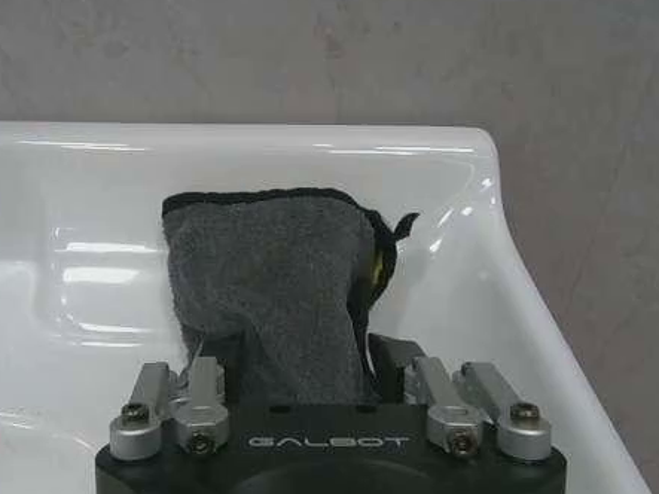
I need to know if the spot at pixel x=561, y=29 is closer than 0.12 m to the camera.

No

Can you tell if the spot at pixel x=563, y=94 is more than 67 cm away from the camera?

No

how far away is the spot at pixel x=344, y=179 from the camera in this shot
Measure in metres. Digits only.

0.258

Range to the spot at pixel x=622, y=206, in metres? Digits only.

0.313

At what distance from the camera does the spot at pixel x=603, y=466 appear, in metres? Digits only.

0.166

